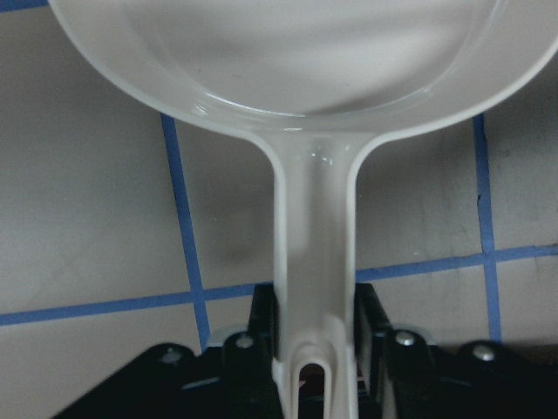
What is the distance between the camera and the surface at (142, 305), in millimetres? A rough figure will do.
333 millimeters
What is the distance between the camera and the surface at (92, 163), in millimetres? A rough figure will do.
316 millimeters
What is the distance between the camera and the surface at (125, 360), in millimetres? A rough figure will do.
340 millimeters
